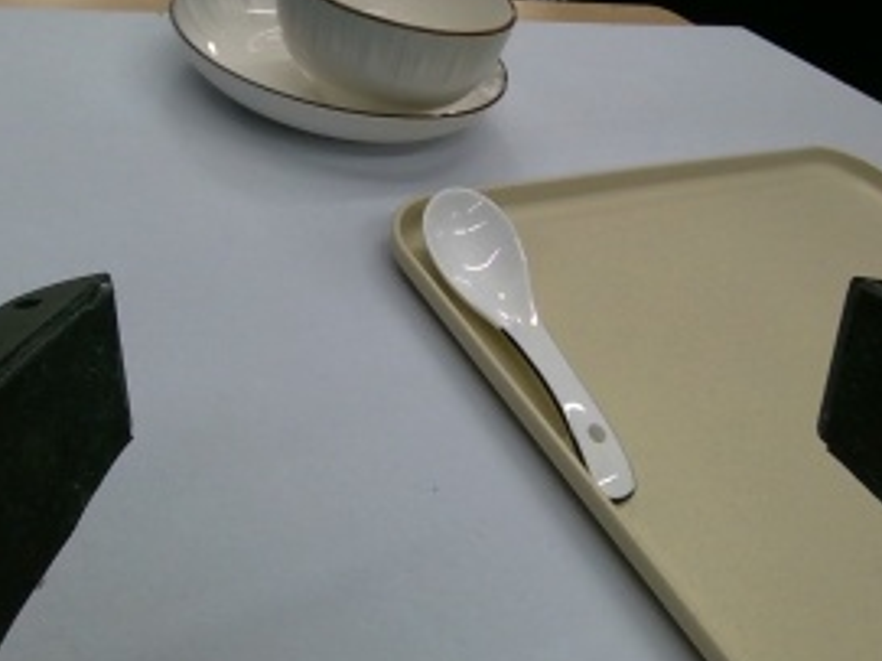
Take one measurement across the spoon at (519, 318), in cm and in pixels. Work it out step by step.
Actual size ≈ 13.2 cm
Endpoints: (442, 194), (630, 495)
Size in pixels = sqrt((630 - 442)^2 + (495 - 194)^2) = 355 px
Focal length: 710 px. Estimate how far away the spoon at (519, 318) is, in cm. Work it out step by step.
Distance = focal length * actual size / size in pixels = 710 * 13.2 / 355 = 26.4 cm
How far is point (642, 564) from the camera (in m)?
0.20
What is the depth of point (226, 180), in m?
0.30
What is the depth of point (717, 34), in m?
0.68
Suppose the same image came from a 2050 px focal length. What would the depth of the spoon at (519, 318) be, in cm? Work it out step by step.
Distance = focal length * actual size / size in pixels = 2050 * 13.2 / 355 = 76.2 cm
